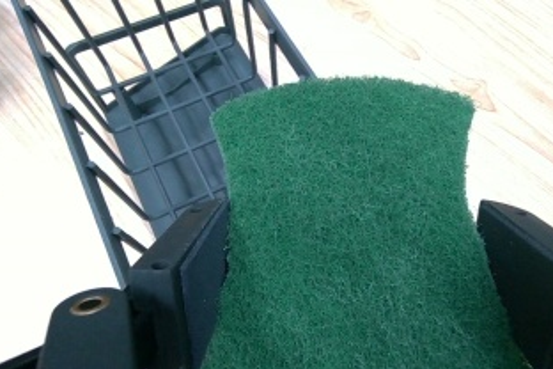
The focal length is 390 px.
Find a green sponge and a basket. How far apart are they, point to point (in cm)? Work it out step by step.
Green sponge: at (362, 339), depth ≈ 7.9 cm
Basket: at (146, 64), depth ≈ 21.3 cm
Offset in the image plane ≈ 15.1 cm
Depth offset = 21.3 − 7.9 = 13.4 cm
Straight-line distance = √(offset in the image plane² + depth offset²) = √(15.1² + 13.4²) = 20.2 cm
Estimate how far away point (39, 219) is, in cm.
22.6
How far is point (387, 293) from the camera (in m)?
0.082
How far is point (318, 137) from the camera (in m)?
0.097
